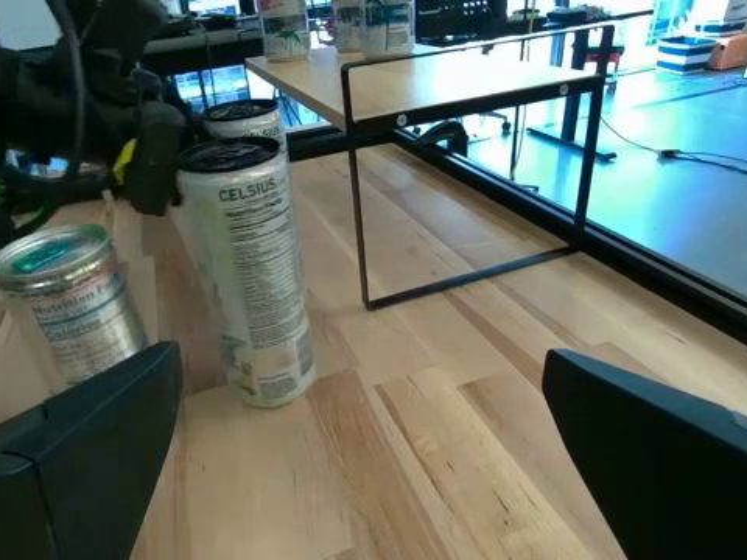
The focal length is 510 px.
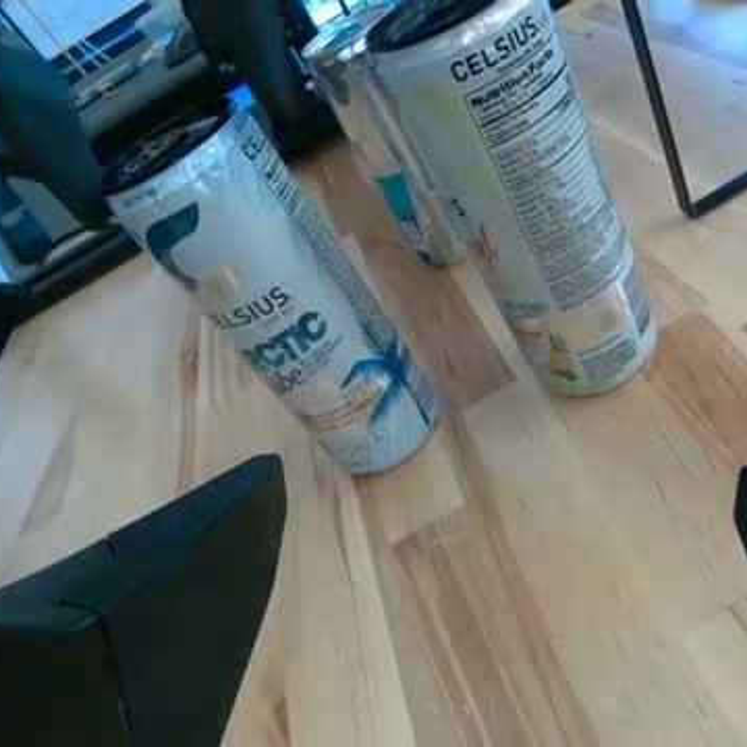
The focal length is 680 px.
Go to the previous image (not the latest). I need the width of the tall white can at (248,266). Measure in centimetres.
About 5.3 centimetres across.

